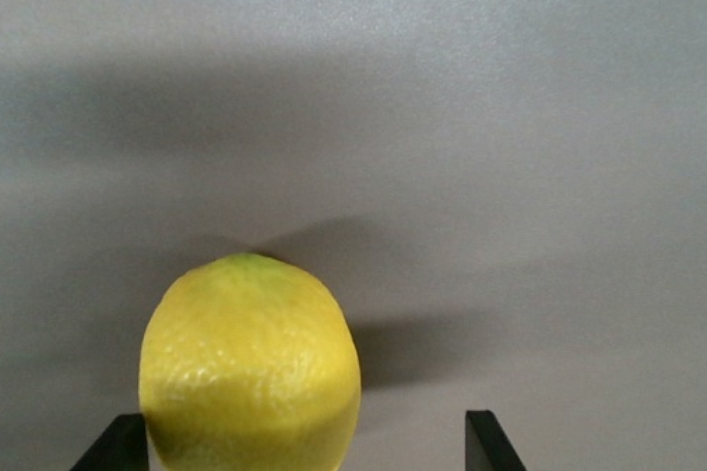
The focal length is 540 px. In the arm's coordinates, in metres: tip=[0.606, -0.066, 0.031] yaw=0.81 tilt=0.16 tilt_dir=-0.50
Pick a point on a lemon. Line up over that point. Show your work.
Lemon: at (250, 382)
Spot straight below the gripper: (307, 419)
Offset right in the picture ≈ -0.012 m
Offset up in the picture ≈ 0.030 m
Picture right, in the arm's axes = (cos(yaw), sin(yaw)) = (cos(0.81), sin(0.81)) = (0.689, 0.724)
Picture up, in the arm's axes = (-sin(yaw), cos(yaw)) = (-0.724, 0.689)
Move = offset right · picture right + offset up · picture up = -0.012 · (0.689, 0.724) + 0.030 · (-0.724, 0.689) = (-0.030, 0.012) m
Goal = tip + move = (0.606, -0.066) + (-0.030, 0.012) = (0.576, -0.054) m
Length of the move = √((-0.030)² + 0.012²) = 0.032 m
Already lined up (within 0.02 m)? 0.032 ≥ 0.02, so no
